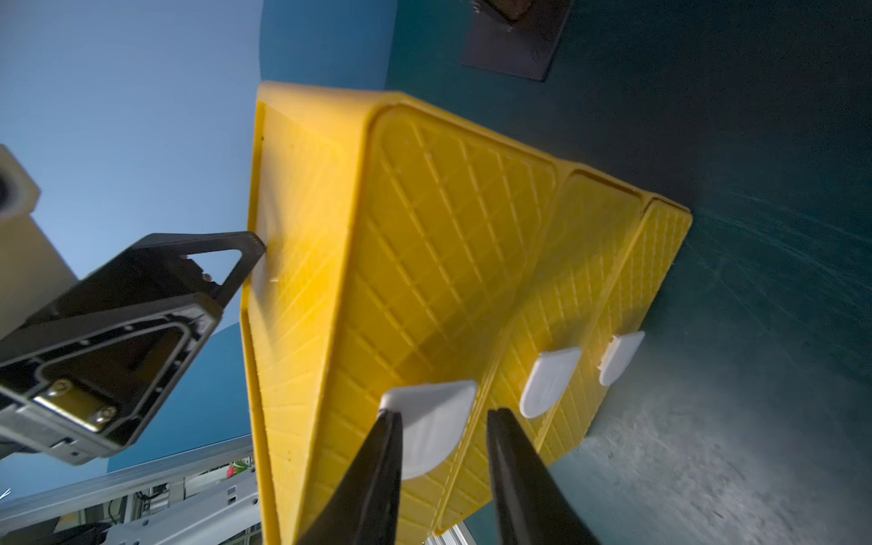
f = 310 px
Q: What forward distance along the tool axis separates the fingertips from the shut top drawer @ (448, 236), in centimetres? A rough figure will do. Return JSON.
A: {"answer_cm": 2}
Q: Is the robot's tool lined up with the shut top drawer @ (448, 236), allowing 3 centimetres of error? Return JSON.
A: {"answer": false}
